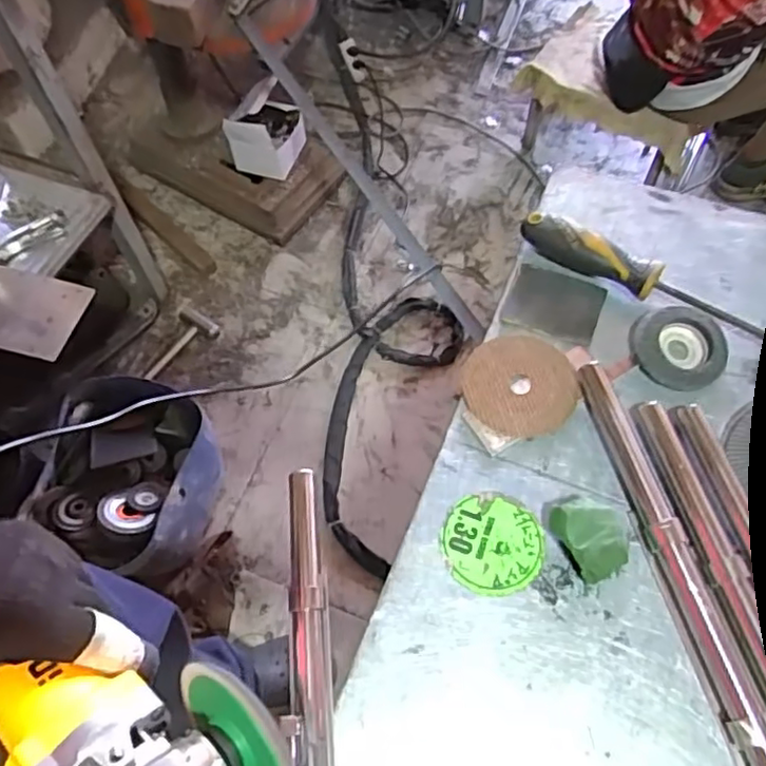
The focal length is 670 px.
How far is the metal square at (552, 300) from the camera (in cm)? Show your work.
Opposite edges: (504, 297), (598, 320)
Actual size ≈ 7.5 cm
Size in pixels = √((598 - 504)² + (320 - 297)²) = 97 px
Distance from the camera = focal length × actual size / size in pixels = 670 × 7.5 / 97 = 51.8 cm
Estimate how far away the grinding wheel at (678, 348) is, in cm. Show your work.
Opposite edges: (628, 348), (728, 348)
Actual size ≈ 7.3 cm
Size in pixels = 728 - 628 = 100 px
Distance from the camera = focal length × actual size / size in pixels = 670 × 7.3 / 100 = 48.9 cm
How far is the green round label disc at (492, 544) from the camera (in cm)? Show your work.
Opposite edges: (440, 544), (544, 544)
Actual size ≈ 6.8 cm
Size in pixels = 544 - 440 = 104 px
Distance from the camera = focal length × actual size / size in pixels = 670 × 6.8 / 104 = 43.8 cm
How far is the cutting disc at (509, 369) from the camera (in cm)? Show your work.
Opposite edges: (459, 386), (578, 386)
Actual size ≈ 8.6 cm
Size in pixels = 578 - 459 = 119 px
Distance from the camera = focal length × actual size / size in pixels = 670 × 8.6 / 119 = 48.4 cm
